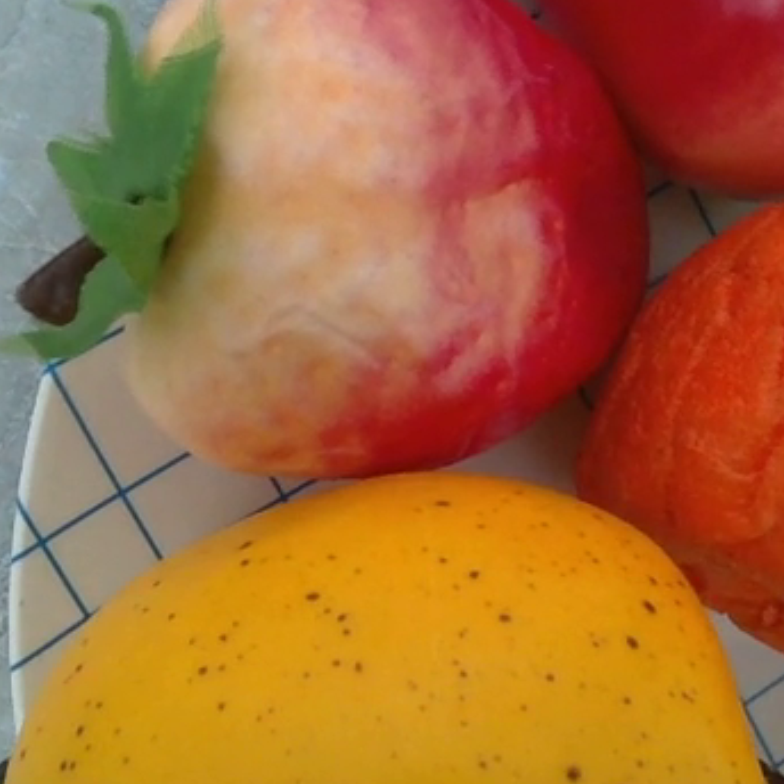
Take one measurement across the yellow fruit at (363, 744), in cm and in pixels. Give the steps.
Physical span ≈ 6.2 cm
Opposite edges: (19, 744), (750, 744)
Apparent span = 750 − 19 = 731 px
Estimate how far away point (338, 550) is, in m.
0.079
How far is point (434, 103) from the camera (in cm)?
8.3
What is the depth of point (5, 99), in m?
0.127
